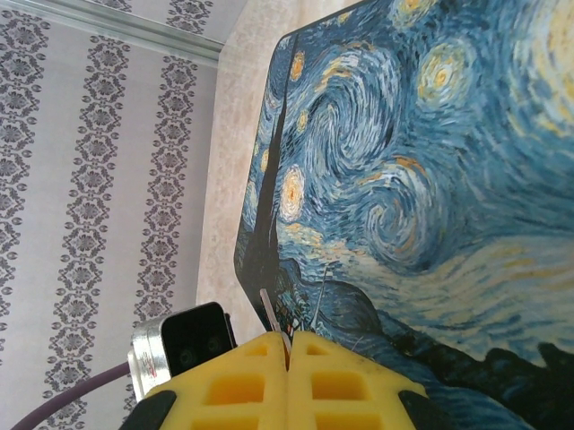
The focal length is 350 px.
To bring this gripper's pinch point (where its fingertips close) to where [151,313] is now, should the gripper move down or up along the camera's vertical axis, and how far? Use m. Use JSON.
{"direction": "down", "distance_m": 0.151}

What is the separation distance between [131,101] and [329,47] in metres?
0.676

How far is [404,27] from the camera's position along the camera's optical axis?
9.0cm

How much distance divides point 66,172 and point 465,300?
72.5 centimetres

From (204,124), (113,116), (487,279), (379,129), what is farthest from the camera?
(204,124)

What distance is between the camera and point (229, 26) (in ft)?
2.213

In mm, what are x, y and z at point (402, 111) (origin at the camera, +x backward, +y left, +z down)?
(-86, -28, -26)

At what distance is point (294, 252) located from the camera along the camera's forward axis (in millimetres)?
132

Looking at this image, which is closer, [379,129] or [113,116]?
[379,129]

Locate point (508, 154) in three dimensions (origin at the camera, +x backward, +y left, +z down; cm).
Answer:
(-6.2, -3.9, -1.1)

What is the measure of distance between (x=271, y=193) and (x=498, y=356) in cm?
11.0

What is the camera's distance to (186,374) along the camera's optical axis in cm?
7.0

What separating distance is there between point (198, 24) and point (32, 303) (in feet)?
1.950

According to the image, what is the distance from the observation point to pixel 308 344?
8.3 centimetres

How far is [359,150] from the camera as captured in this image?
101 mm

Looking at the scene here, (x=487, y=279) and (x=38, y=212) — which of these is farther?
(x=38, y=212)

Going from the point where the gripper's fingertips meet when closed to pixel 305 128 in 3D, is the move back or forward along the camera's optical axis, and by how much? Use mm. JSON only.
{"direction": "forward", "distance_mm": 38}

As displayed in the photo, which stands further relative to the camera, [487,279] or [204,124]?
[204,124]

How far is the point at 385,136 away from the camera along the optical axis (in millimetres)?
91

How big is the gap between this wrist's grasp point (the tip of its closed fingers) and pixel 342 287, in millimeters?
24

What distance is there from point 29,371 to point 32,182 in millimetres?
327

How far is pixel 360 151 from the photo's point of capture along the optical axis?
0.100 meters

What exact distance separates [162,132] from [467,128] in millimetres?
724

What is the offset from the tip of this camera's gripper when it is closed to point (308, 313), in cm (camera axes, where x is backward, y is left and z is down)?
(-2.7, -0.7, -0.3)

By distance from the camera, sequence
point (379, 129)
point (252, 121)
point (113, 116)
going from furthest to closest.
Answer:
1. point (113, 116)
2. point (252, 121)
3. point (379, 129)

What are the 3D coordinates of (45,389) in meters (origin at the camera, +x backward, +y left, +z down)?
(-0.607, 0.421, 0.297)

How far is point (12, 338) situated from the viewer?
0.590 metres
